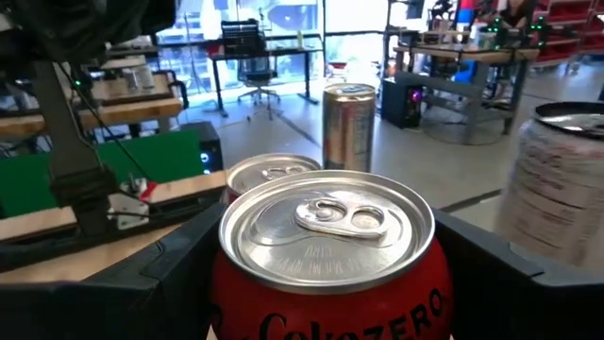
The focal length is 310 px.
what's the side-to-side gap from the fingers to the lid at [327, 229]
No need to be exact.

3 mm to the left

How far is the lid at [327, 229] from me, looking through this camera? No need to be exact.

77 mm

In this picture, how far from the camera is the cola can at [332, 270]? No need to be exact.

68 mm

